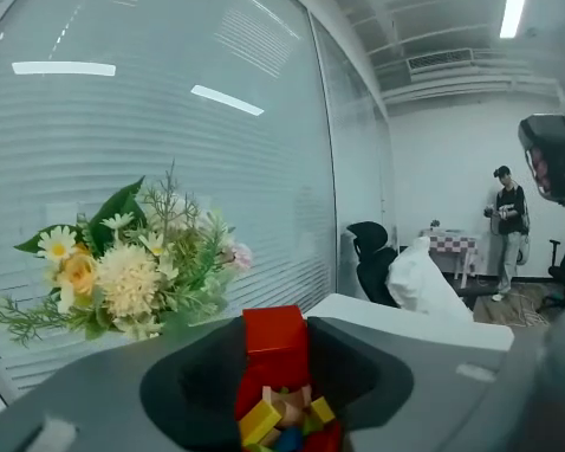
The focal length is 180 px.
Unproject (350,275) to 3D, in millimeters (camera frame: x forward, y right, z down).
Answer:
(916, 370, 266)

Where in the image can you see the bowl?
(335, 440)

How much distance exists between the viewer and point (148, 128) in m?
0.258

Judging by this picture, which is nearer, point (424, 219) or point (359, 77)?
point (359, 77)

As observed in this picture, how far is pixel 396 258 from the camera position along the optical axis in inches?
29.91

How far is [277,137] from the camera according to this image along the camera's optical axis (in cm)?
50.9

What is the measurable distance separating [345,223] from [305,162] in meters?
0.396

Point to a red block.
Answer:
(274, 331)

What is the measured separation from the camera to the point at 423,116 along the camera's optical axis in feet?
6.897

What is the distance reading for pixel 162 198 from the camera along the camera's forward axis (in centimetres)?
14.9

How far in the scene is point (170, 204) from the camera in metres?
0.153

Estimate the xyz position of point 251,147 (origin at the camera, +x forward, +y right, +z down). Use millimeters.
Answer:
(439, -81, -205)

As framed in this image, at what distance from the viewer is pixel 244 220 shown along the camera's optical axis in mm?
426

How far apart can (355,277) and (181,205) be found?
1007 millimetres

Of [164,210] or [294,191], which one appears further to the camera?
[294,191]

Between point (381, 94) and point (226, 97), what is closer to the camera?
point (226, 97)

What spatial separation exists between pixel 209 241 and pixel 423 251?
97.0 cm

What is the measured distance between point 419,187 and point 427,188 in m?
0.123

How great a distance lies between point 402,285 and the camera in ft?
2.027
